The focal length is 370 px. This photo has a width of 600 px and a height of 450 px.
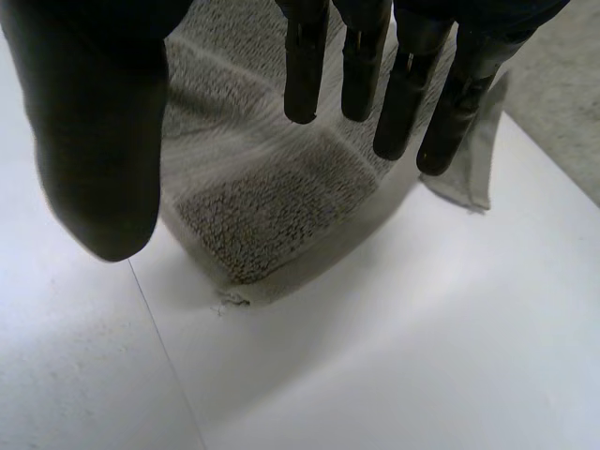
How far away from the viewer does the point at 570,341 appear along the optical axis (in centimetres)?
25.3

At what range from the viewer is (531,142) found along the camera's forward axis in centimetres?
48.7

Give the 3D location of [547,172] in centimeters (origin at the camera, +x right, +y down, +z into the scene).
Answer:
(30.7, -6.0, 44.9)

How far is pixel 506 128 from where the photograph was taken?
48.0 centimetres

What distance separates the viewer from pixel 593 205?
17.66 inches

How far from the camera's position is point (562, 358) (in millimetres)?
237

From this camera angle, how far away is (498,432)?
0.183 metres

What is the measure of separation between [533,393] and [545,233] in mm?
186

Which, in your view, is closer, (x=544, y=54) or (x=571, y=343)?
(x=571, y=343)

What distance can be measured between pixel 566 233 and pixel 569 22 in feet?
0.926

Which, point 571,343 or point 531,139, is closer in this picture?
point 571,343

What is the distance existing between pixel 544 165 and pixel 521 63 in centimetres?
15.1

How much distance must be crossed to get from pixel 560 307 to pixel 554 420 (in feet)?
0.342

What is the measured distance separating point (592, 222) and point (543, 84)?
0.196m

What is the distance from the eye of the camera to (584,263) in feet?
1.116

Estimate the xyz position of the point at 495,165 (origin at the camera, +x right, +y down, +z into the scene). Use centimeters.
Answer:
(21.4, -6.1, 39.5)

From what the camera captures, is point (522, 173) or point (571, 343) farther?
point (522, 173)

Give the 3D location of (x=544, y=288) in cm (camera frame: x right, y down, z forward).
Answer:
(19.1, 5.1, 28.2)

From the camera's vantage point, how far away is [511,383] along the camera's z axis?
0.205 metres

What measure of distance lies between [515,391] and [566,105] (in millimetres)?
428

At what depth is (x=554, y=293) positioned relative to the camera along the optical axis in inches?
11.16
